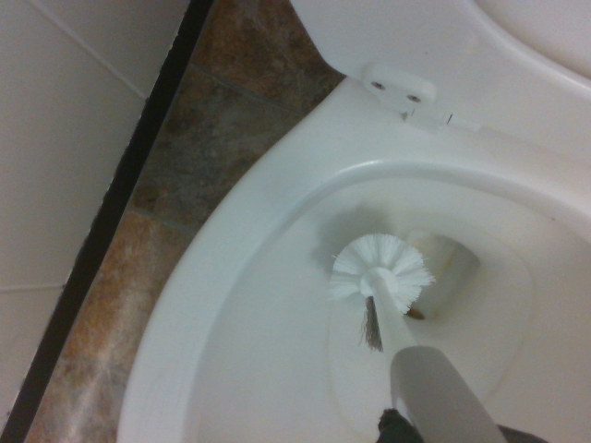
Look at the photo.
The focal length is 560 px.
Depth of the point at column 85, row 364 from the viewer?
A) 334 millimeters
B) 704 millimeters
B)
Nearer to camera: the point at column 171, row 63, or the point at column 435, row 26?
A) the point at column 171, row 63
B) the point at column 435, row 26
B)
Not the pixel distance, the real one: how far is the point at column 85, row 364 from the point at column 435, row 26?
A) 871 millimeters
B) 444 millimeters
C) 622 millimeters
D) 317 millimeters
C)
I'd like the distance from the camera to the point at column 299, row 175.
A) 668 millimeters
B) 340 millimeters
B)
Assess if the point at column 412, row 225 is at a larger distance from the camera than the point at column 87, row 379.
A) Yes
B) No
B)
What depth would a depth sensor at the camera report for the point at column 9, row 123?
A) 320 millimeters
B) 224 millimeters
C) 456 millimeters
C)
